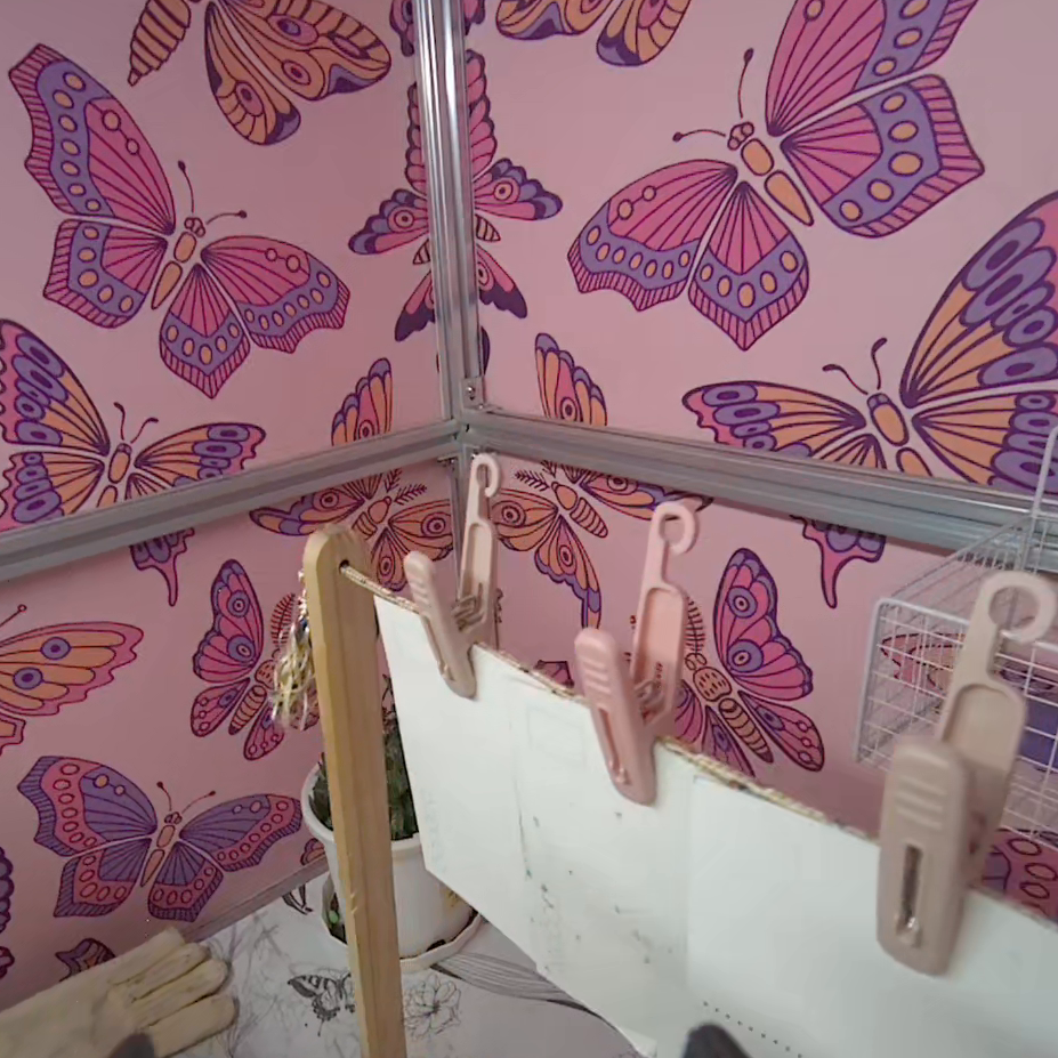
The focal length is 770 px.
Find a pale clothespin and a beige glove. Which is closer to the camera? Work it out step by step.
Pale clothespin: pixel (951, 773), depth ~ 13.4 cm
Beige glove: pixel (30, 1054), depth ~ 66.1 cm
Comparison: 13.4 < 66.1
Closer: pale clothespin
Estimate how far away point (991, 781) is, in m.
0.144
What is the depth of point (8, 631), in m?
0.649
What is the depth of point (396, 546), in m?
0.846
